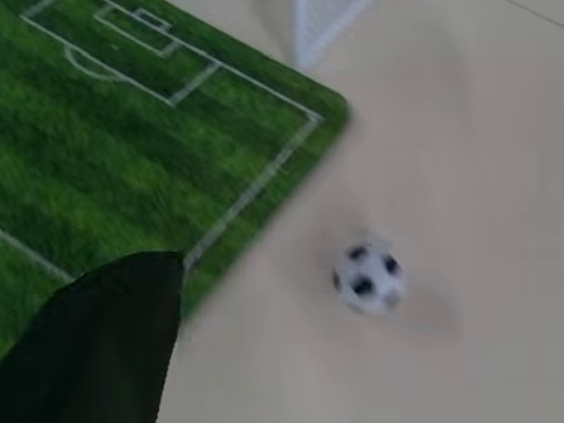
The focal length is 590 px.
**Question:** is the ball at pixel column 366, row 275 thinner than 5 centimeters across
**Answer:** yes

